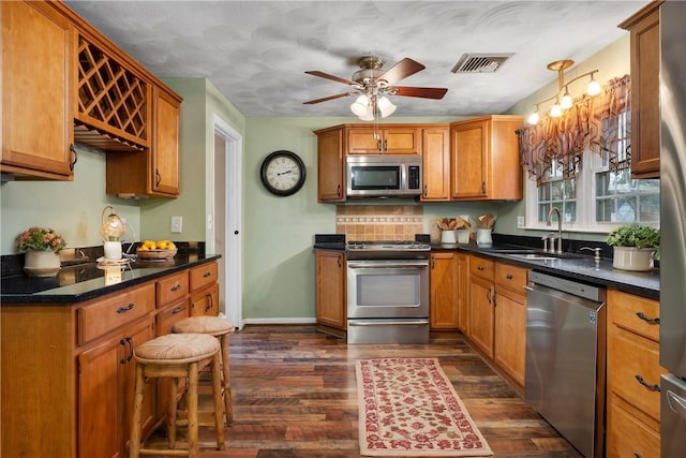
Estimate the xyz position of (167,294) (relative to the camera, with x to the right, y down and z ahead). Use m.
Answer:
(-0.97, 0.36, 2.13)

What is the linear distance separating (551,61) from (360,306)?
8.32ft

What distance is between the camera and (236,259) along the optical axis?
4148 millimetres

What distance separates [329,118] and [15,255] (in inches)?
124

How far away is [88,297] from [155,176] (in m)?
1.49

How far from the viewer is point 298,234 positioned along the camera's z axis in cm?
436

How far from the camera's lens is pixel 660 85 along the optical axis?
4.04 feet

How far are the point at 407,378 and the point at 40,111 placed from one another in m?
2.66

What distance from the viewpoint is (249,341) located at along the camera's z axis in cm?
370

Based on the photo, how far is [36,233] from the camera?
1.90 metres

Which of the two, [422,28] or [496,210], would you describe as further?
[496,210]

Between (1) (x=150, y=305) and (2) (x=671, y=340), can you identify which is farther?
(1) (x=150, y=305)

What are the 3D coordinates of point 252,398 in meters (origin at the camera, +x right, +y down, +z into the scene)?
(-0.59, 1.10, 2.50)

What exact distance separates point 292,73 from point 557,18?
72.1 inches

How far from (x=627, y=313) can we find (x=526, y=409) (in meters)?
1.07

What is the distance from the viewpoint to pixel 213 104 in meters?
3.32

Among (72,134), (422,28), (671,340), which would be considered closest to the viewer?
(671,340)

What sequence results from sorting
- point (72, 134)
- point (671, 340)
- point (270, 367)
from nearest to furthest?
1. point (671, 340)
2. point (72, 134)
3. point (270, 367)

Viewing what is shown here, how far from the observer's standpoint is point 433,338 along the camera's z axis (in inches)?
150

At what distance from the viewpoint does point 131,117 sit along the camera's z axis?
8.03ft

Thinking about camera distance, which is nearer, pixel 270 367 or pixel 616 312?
pixel 616 312

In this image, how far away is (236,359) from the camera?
320 centimetres

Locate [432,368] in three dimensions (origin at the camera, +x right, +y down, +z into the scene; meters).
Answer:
(0.70, 1.09, 3.02)
